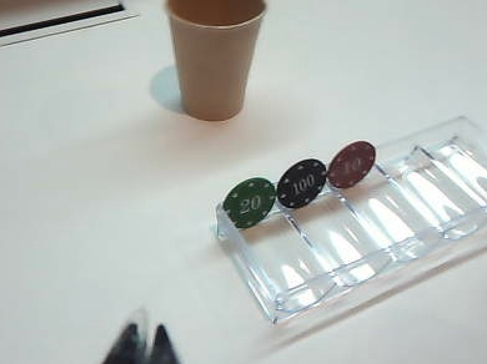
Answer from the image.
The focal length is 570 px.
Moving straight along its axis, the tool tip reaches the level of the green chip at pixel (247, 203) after 8.8 in.
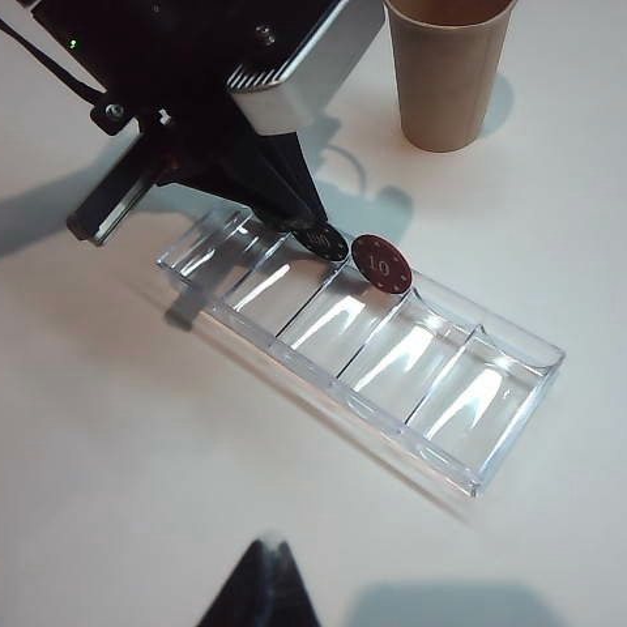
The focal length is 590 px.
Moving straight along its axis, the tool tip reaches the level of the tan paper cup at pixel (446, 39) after 10.7 in.
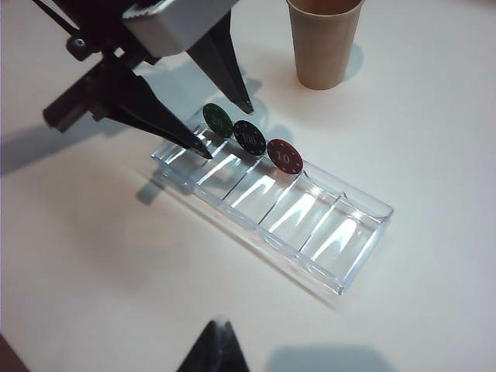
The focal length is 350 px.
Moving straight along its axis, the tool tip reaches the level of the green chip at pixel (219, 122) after 10.3 in.
